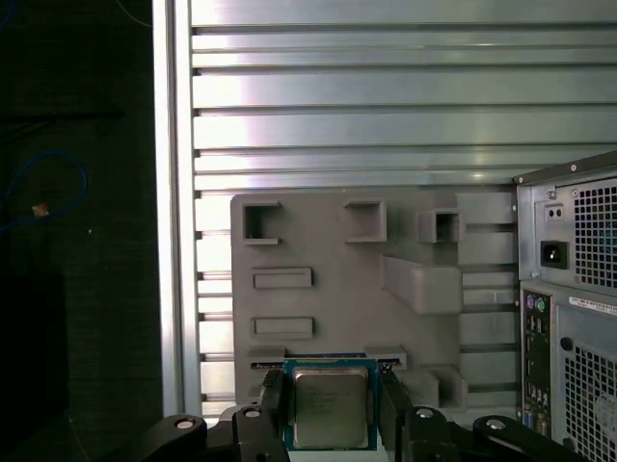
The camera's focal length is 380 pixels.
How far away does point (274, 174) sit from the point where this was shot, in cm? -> Roughly 37.2 cm from the viewpoint.
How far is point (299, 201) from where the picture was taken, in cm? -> Looks like 36.6 cm.
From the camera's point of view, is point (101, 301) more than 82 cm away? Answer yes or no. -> Yes.
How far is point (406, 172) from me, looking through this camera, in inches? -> Its depth is about 14.7 in.
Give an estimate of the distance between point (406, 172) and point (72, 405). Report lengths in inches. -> approx 52.5 in
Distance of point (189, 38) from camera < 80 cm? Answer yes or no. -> Yes.
